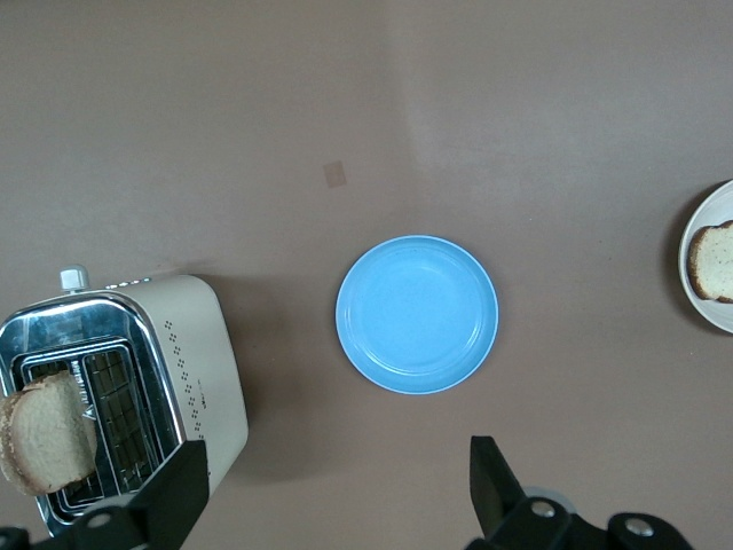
measured fingertip distance to the toaster (inches): 11.8
the toast slice at (47, 438) left/right of gripper: left
forward gripper travel left to the blue plate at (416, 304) (inches): 15.5
remaining TCP advance to the toast slice at (47, 438) (inches): 8.5
the blue plate left-right relation to gripper: right
